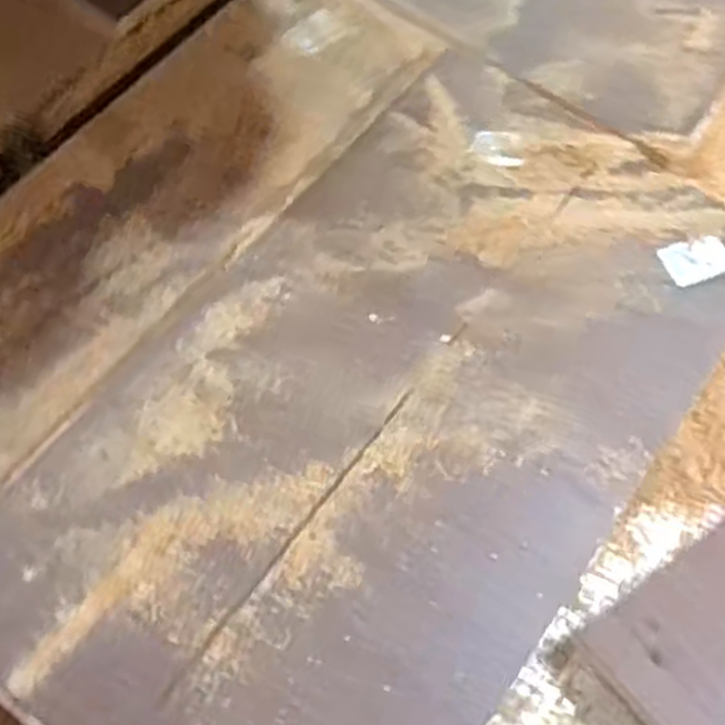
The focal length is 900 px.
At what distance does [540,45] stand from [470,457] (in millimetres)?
465

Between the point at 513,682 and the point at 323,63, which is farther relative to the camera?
the point at 323,63

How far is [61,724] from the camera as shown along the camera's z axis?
2.065ft

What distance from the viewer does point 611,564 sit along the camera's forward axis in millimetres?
700

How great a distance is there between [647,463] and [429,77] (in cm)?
44.6

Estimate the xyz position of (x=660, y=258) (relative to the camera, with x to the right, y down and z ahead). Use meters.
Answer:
(0.271, -0.093, 0.813)

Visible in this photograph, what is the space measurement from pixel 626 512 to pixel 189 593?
13.68 inches

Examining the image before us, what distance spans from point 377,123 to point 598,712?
56.6 centimetres

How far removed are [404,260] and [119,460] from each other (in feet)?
0.979

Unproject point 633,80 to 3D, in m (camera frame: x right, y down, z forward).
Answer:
(0.274, -0.282, 0.913)

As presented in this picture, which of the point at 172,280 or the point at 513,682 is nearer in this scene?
the point at 513,682

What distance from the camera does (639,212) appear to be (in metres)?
0.828

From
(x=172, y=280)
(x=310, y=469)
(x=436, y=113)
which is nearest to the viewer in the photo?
(x=310, y=469)

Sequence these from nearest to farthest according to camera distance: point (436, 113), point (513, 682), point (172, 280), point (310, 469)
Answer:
point (513, 682) < point (310, 469) < point (172, 280) < point (436, 113)

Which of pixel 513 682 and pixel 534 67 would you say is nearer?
pixel 513 682

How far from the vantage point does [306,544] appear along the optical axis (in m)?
0.679

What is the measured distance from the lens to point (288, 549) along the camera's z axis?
0.677 meters

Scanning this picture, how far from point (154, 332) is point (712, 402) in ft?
1.564

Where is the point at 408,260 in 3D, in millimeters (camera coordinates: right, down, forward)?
(42, -90, 807)

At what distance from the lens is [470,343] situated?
0.766 meters

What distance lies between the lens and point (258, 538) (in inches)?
26.77

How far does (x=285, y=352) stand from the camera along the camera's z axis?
753mm

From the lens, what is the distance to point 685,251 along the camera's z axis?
0.818 m
